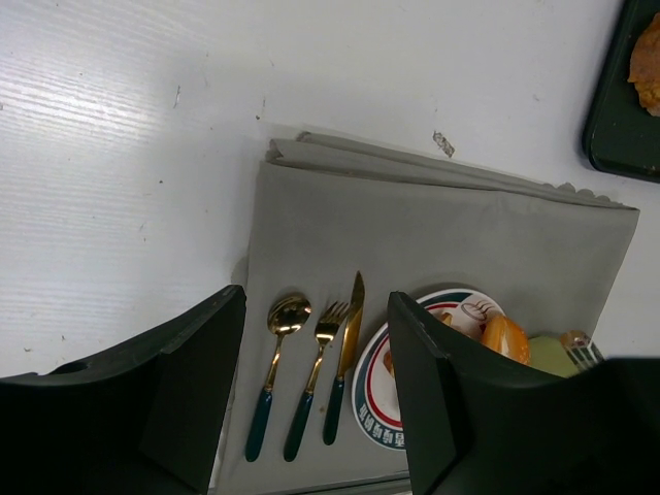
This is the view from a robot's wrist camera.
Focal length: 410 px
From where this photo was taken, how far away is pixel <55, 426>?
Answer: Approximately 5.3 centimeters.
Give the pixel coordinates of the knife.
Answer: <348, 341>
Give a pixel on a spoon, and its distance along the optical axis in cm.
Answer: <279, 356>, 38.4 centimeters
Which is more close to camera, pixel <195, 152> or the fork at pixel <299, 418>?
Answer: Pixel <195, 152> is closer.
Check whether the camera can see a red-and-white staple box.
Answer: no
